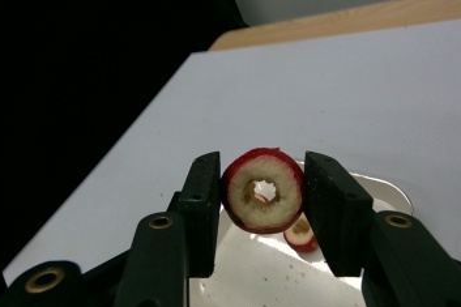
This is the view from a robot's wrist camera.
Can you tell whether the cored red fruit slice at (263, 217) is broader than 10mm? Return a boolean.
true

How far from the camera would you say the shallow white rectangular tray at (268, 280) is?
Around 218mm.

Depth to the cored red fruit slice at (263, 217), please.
89mm.

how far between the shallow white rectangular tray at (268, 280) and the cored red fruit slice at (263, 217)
Roughly 151mm in a straight line.

